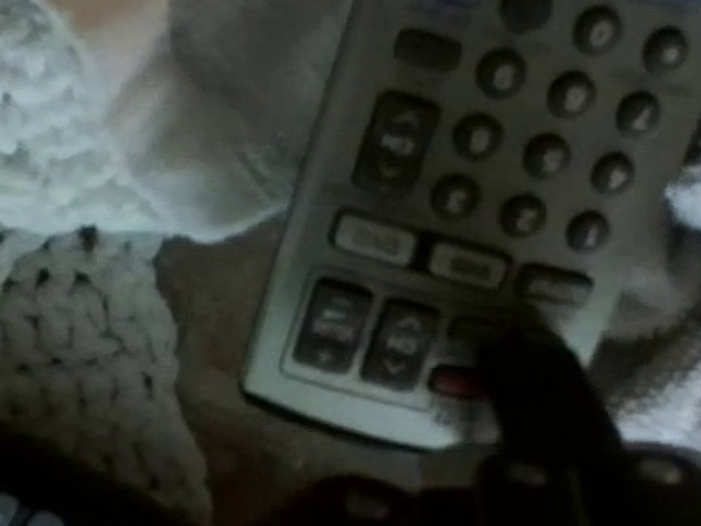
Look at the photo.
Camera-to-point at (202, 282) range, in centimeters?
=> Around 21.9 cm.
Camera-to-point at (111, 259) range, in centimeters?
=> Around 20.9 cm.
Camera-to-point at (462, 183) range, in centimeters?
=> Around 15.4 cm.
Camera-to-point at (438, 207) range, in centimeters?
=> Around 15.5 cm.
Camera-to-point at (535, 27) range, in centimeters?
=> Around 14.6 cm.
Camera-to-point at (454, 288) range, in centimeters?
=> Around 15.9 cm.
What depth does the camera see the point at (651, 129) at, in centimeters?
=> It's 15.3 cm away.
